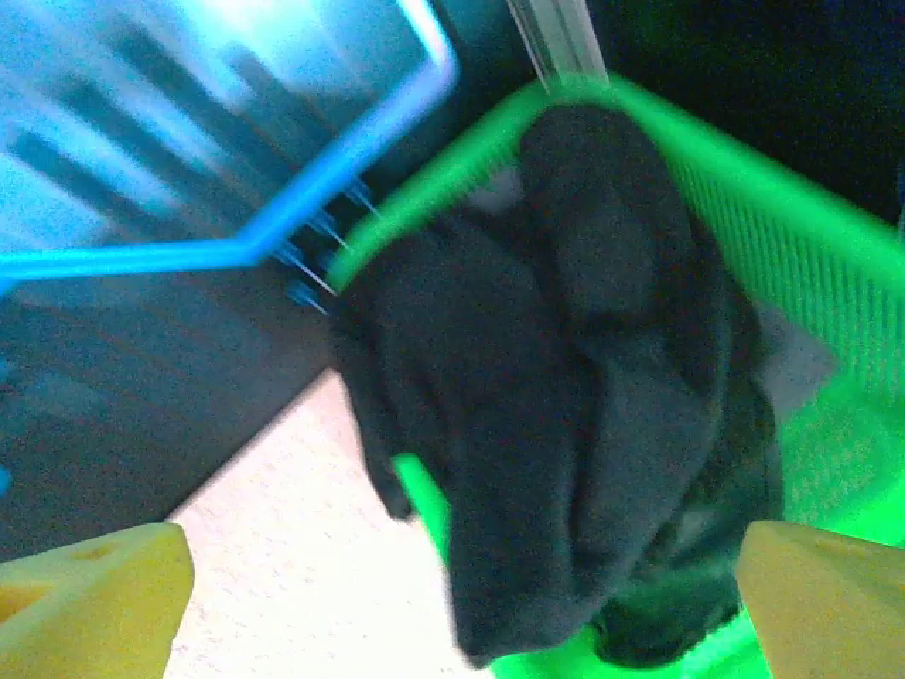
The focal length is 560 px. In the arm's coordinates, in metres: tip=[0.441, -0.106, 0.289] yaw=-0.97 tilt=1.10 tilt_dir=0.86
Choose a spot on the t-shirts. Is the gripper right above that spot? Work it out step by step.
T-shirts: pixel (566, 382)
Going straight down, the gripper lands at: (684, 648)
Offset right in the picture ≈ -0.014 m
Offset up in the picture ≈ 0.100 m
Picture right, in the arm's axes = (cos(yaw), sin(yaw)) = (cos(-0.97), sin(-0.97)) = (0.565, -0.825)
Picture up, in the arm's axes = (-sin(yaw), cos(yaw)) = (0.825, 0.565)
Move = offset right * picture right + offset up * picture up = -0.014 * (0.565, -0.825) + 0.100 * (0.825, 0.565) = (0.075, 0.068) m
Target = tip + move = (0.441, -0.106) + (0.075, 0.068) = (0.516, -0.038) m
Length of the move = sqrt(0.075^2 + 0.068^2) = 0.101 m
Lined up (within 0.02 m)? 0.101 >= 0.02, so no
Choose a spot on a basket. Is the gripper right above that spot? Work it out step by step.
Basket: pixel (835, 283)
Going straight down, the gripper lands at: (684, 648)
Offset right in the picture ≈ 0.115 m
Offset up in the picture ≈ 0.155 m
Picture right, in the arm's axes = (cos(yaw), sin(yaw)) = (cos(-0.97), sin(-0.97)) = (0.565, -0.825)
Picture up, in the arm's axes = (-sin(yaw), cos(yaw)) = (0.825, 0.565)
Move = offset right * picture right + offset up * picture up = 0.115 * (0.565, -0.825) + 0.155 * (0.825, 0.565) = (0.193, -0.007) m
Target = tip + move = (0.441, -0.106) + (0.193, -0.007) = (0.634, -0.113) m
Length of the move = sqrt(0.193^2 + (-0.007)^2) = 0.193 m
Lined up (within 0.02 m)? 0.193 >= 0.02, so no
